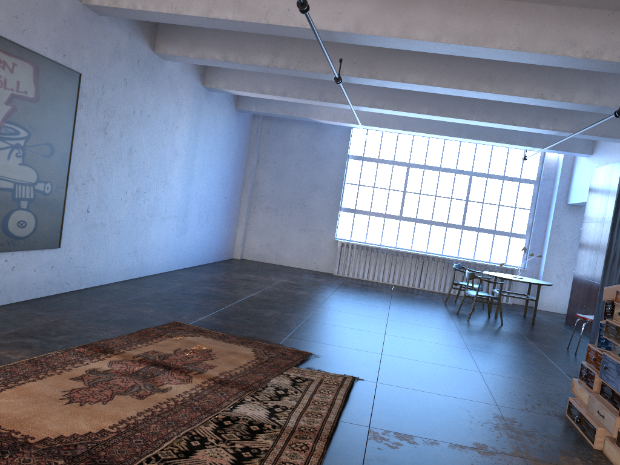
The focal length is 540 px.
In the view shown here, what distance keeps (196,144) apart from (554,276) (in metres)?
8.42

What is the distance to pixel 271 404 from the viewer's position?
3996 millimetres

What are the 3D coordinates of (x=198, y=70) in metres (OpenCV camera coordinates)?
(-2.43, -3.15, 9.71)

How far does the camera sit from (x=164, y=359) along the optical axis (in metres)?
4.61

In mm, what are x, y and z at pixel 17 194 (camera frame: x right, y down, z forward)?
(-3340, -525, 5674)

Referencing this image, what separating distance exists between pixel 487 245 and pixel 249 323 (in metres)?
8.05

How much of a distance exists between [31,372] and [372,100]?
7.30m

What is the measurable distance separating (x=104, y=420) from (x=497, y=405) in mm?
3313

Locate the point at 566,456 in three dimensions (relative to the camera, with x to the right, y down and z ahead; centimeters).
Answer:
(170, 155, 390)

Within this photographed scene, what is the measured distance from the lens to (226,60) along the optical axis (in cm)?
790

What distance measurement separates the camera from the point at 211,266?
11389mm

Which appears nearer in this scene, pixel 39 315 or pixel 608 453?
pixel 608 453

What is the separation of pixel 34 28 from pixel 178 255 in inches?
204

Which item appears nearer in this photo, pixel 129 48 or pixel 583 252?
pixel 129 48

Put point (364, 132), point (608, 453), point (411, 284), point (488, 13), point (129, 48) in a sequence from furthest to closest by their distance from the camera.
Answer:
point (411, 284) > point (364, 132) > point (129, 48) > point (488, 13) > point (608, 453)

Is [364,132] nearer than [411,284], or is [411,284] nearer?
[364,132]

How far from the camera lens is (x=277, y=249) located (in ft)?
44.6

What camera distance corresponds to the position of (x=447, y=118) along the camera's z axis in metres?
9.52

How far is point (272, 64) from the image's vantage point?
25.6 feet

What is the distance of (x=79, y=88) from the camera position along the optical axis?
21.0 ft

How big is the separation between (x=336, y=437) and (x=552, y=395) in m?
2.89

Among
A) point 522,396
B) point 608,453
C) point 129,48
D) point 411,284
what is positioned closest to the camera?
point 608,453

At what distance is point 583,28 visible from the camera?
18.1 ft
